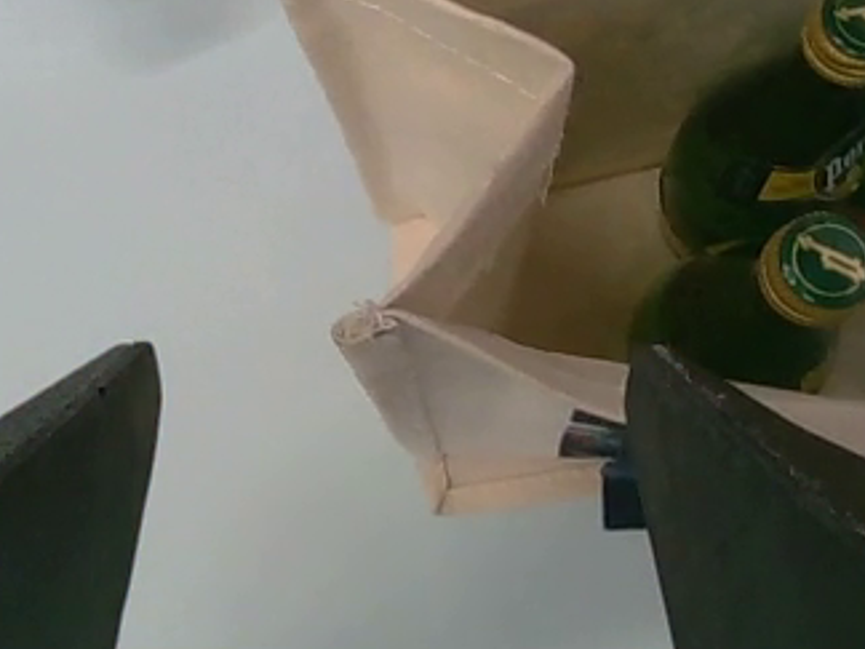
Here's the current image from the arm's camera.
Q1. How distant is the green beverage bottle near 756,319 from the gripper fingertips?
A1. 0.175 metres

